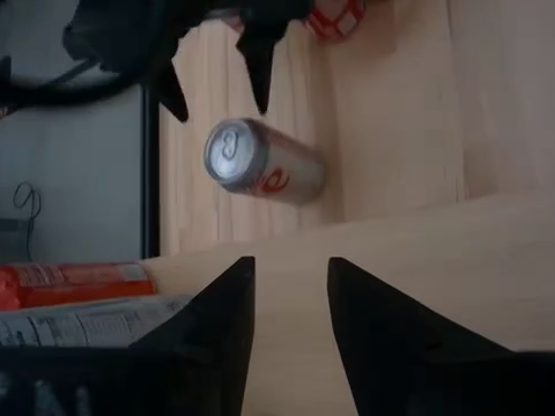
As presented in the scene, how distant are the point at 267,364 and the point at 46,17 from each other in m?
3.228

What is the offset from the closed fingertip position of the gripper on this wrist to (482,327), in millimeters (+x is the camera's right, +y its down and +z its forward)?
(93, 37, 72)

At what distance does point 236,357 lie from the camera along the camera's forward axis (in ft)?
0.236

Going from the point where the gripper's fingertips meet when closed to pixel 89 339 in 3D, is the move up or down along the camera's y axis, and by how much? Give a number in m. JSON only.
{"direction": "down", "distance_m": 0.045}

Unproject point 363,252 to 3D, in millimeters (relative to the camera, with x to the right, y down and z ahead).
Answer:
(50, 26, 223)

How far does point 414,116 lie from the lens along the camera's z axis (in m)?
0.350

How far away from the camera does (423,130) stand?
34.4cm

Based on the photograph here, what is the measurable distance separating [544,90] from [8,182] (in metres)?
3.242

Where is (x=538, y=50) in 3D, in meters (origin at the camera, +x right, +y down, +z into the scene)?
(0.206, -0.125, 0.305)

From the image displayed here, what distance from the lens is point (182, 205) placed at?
49.6cm

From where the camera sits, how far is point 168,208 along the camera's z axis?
0.509m

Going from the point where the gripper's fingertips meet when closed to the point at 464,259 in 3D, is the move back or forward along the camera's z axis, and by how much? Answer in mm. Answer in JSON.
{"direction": "forward", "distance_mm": 82}

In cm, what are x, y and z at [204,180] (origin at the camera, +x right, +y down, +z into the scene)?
(-9.5, -3.5, 48.0)

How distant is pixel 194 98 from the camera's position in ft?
1.665

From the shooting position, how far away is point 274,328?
246mm

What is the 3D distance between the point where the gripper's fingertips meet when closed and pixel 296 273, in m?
0.135

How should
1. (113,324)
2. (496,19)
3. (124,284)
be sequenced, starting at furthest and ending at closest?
(496,19)
(124,284)
(113,324)

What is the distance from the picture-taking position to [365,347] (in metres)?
0.079

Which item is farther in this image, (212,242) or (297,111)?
(212,242)

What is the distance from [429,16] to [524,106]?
4.78 inches

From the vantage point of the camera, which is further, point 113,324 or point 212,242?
point 212,242

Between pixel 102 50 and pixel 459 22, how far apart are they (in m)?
0.301

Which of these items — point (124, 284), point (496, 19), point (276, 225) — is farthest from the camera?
point (276, 225)

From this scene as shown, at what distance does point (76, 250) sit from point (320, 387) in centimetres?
222.8

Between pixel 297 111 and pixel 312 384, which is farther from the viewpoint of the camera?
pixel 297 111

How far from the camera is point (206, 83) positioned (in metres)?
0.500

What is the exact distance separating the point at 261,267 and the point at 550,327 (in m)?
0.159
